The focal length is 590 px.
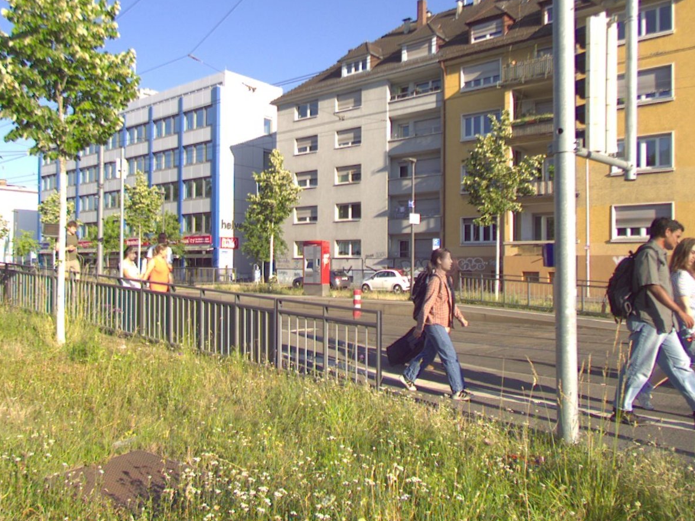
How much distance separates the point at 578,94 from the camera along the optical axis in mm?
5055

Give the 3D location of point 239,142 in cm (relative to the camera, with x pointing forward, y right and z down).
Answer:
(5600, -1042, -1112)

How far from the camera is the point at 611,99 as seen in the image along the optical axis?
21.3 feet

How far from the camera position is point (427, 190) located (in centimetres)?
4103

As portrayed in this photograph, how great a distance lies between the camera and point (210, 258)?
5456 centimetres

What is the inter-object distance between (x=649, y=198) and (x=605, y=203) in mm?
1934

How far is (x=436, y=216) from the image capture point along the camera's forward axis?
138 ft

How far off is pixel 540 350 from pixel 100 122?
788 cm

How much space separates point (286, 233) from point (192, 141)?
15253mm

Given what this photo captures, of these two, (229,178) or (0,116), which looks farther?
(229,178)

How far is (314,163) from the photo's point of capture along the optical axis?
46839mm

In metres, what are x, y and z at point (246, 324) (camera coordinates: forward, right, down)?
(7.26, -1.26, 0.77)

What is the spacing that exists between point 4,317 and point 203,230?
1807 inches

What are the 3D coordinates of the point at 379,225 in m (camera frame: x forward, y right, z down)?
(43.14, 2.24, -2.49)

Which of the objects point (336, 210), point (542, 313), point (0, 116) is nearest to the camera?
point (0, 116)

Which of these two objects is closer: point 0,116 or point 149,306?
point 0,116

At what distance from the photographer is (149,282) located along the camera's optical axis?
33.3 ft

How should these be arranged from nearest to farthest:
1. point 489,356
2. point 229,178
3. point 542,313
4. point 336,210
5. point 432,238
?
point 489,356, point 542,313, point 432,238, point 336,210, point 229,178

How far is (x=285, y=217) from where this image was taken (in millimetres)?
25562

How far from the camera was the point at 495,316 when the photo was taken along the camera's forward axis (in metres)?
15.2

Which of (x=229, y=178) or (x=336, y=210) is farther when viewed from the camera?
(x=229, y=178)

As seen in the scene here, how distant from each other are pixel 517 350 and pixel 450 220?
3036cm

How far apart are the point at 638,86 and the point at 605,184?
91.9ft
